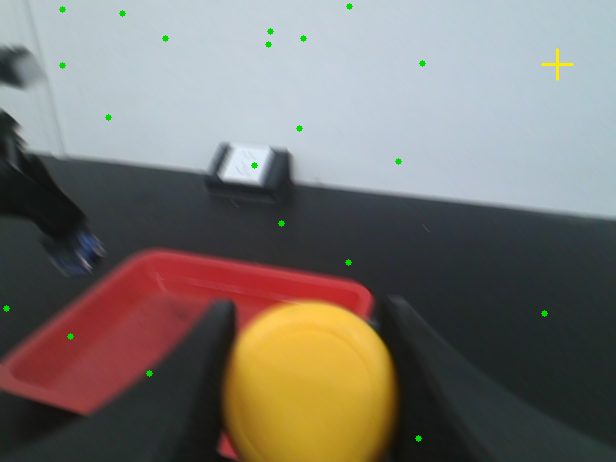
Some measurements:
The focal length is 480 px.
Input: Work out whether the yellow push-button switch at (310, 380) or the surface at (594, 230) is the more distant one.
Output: the surface at (594, 230)
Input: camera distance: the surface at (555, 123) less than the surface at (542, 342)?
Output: nope
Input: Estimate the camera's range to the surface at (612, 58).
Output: approx. 707 mm
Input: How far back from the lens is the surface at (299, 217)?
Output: approx. 831 mm
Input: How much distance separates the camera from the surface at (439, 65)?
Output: approx. 789 mm
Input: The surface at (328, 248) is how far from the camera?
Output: approx. 728 mm
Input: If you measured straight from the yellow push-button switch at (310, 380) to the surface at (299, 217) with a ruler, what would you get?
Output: approx. 735 mm
